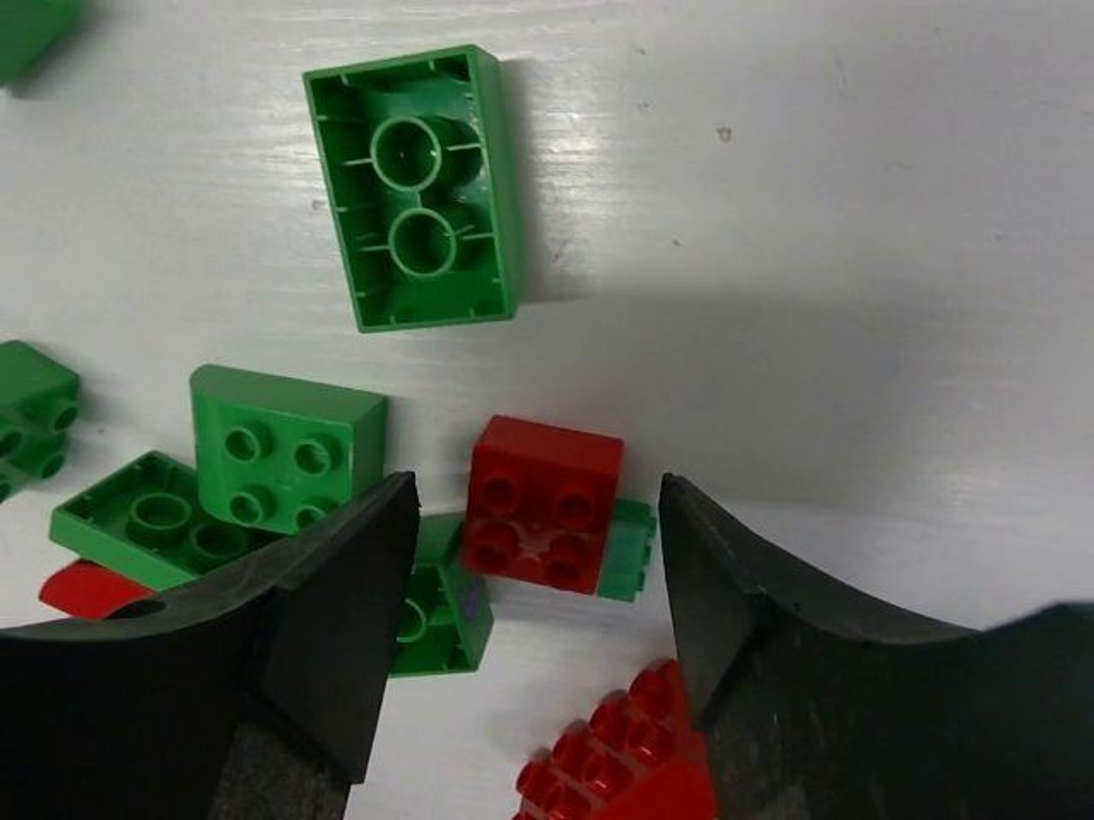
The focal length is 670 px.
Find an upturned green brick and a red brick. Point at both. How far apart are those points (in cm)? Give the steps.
Upturned green brick: at (416, 188), depth: about 12.0 cm
Red brick: at (549, 501), depth: about 14.3 cm
Gap across the image: about 6.4 cm
Depth gap = 14.3 - 12.0 = 2.3 cm
Total distance = sqrt(gap across the image^2 + depth gap^2) = sqrt(6.4^2 + 2.3^2) = 6.8 cm
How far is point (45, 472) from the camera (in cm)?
17.2
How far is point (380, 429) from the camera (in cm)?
16.0
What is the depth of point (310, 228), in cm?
14.8
